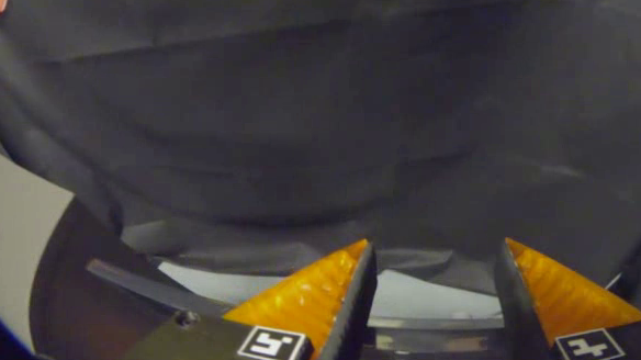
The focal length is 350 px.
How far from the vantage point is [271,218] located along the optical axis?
819mm

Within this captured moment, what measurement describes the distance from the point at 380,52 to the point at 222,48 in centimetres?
23.0

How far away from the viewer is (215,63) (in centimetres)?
48.8

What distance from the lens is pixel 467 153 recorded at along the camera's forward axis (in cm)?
56.8

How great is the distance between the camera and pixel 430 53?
1.387 ft

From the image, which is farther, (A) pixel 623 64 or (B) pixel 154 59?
(B) pixel 154 59

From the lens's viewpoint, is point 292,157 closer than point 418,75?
No

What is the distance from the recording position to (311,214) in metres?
0.78

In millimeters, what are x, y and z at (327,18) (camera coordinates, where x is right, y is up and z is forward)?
(-2, 228, 404)

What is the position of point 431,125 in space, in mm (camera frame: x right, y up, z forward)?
(175, 97, 531)

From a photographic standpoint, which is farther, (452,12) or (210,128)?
(210,128)

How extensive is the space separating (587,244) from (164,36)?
871mm

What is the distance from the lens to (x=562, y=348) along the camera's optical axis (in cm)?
6.4

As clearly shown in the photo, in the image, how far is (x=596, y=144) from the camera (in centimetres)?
43.4

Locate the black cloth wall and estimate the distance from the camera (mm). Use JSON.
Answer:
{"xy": [391, 71], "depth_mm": 460}

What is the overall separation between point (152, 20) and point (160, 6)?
0.03 m

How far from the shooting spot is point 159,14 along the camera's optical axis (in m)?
0.43

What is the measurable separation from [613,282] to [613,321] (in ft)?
2.44
